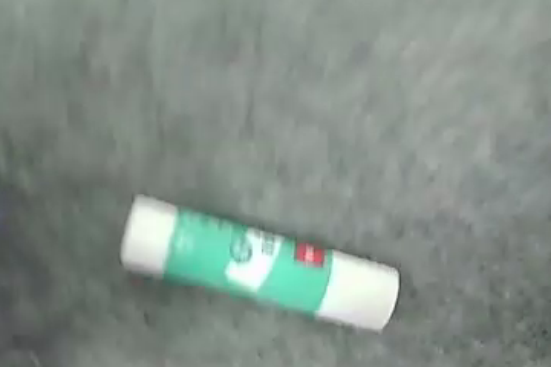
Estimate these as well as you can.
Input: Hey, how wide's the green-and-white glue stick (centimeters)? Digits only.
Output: 2.1
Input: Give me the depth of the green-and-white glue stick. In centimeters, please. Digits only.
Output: 21.0
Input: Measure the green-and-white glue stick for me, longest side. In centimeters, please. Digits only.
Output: 8.7
